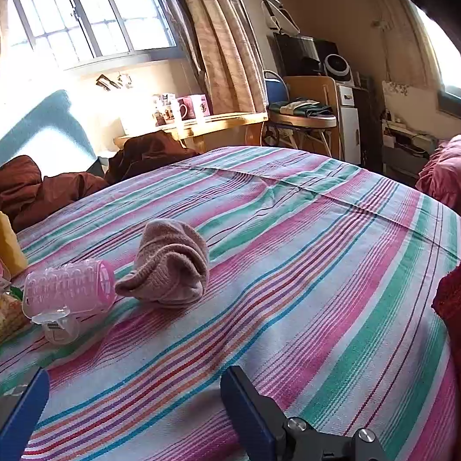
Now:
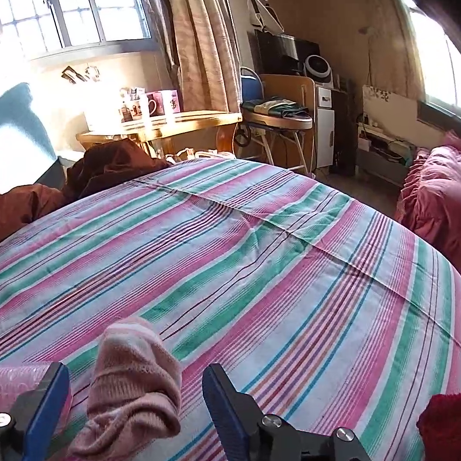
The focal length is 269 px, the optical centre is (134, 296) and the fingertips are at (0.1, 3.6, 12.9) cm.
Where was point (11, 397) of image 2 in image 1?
[66, 284]
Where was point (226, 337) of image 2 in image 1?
[247, 248]
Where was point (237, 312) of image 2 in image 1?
[256, 234]
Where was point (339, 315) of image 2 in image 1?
[346, 235]
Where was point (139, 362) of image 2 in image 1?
[173, 233]
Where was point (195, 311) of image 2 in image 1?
[221, 235]
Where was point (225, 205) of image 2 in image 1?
[246, 173]
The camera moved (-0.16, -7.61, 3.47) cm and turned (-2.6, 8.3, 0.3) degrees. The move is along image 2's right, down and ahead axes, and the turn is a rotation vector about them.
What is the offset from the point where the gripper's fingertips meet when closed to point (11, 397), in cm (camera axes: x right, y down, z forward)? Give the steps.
In image 1: (66, 284)
Lens distortion: too large to triangulate
Estimated depth ~ 13.8 cm
Right of the camera ~ -7.2 cm
Down from the camera ~ 5.9 cm
Offset = (right, down, depth) - fingertips = (-7.2, 5.9, 13.8) - (0.1, 3.6, 12.9) = (-7.3, 2.3, 0.9) cm
Is that point where the fingertips would close? no
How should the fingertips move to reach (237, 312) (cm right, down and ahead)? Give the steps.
In image 1: (256, 234)
Lens distortion: too large to triangulate
Estimated depth ~ 18.7 cm
Right of the camera ~ 7.6 cm
Down from the camera ~ 1.2 cm
Offset = (right, down, depth) - fingertips = (7.6, 1.2, 18.7) - (0.1, 3.6, 12.9) = (7.5, -2.4, 5.8) cm
Is that point where the fingertips would close? no
